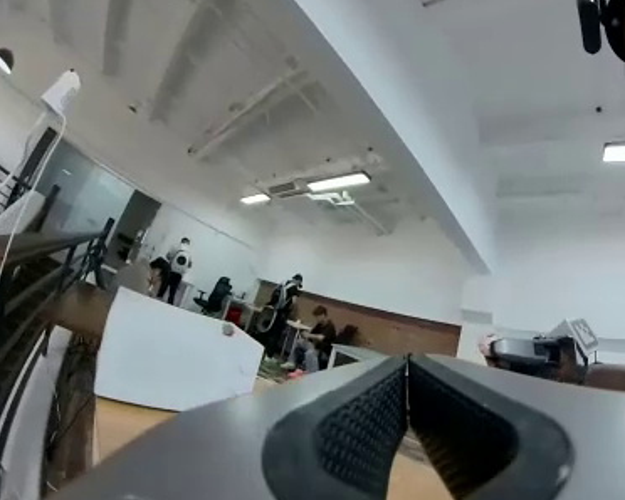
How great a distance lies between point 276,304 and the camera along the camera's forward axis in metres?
4.466

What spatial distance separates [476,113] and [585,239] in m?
2.101

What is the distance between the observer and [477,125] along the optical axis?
2081mm

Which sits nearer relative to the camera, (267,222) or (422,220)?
(422,220)

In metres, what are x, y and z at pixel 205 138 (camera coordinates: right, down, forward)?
(-2.230, -2.146, 4.948)

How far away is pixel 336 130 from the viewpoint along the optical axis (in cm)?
324.8

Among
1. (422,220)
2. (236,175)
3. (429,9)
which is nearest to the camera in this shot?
(429,9)

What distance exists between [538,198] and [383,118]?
8.467ft

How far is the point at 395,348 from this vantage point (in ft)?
11.734

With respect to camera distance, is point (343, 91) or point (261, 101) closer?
point (343, 91)

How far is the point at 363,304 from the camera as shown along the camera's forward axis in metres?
4.160

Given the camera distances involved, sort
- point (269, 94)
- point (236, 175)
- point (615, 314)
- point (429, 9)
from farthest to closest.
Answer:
point (236, 175) > point (269, 94) > point (615, 314) > point (429, 9)

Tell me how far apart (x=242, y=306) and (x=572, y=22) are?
23.759 feet

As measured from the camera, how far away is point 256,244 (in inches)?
277.25

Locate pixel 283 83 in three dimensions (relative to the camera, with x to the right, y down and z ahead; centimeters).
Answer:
(-45.5, -194.1, 273.6)

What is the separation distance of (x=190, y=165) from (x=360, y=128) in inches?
221.79

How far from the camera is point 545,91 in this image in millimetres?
1348

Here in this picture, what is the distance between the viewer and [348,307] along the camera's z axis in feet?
14.508

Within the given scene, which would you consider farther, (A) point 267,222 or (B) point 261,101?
(A) point 267,222

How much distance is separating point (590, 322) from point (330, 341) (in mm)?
3517

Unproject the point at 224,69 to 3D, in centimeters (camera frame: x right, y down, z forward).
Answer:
(-137.4, -240.6, 313.8)

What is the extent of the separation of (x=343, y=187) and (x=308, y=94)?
1325 millimetres

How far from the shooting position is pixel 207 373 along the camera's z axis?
2.429ft
